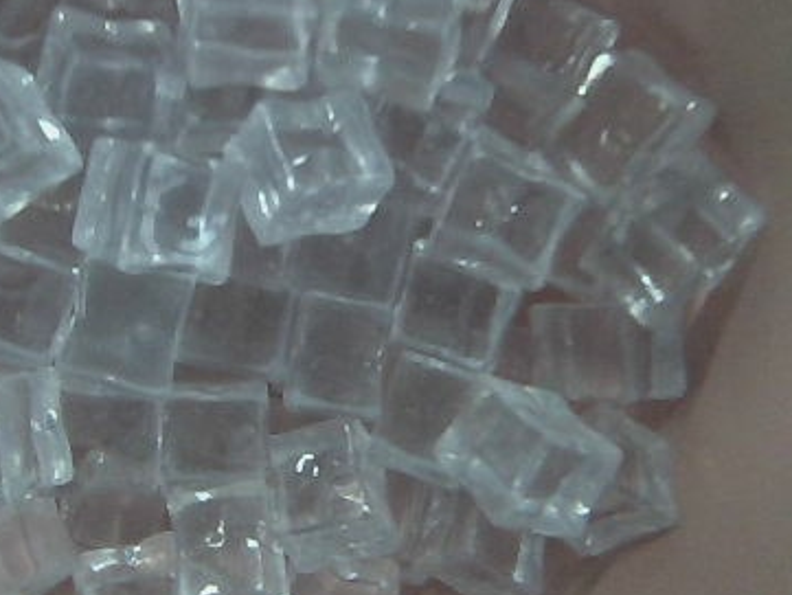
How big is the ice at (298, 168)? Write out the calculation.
Physical size ≈ 2.7 cm
Edges: (242, 189), (378, 139)
Size in pixels = √((378 - 242)² + (189 - 139)²) = 145 px
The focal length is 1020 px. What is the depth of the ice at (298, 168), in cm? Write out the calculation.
Depth = focal length × physical size / size in pixels = 1020 × 2.7 / 145 = 19.0 cm
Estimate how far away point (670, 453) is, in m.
0.204
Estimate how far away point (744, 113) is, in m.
0.182
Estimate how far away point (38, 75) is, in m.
0.184
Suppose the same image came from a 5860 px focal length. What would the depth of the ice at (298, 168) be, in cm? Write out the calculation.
Depth = focal length × physical size / size in pixels = 5860 × 2.7 / 145 = 109.1 cm
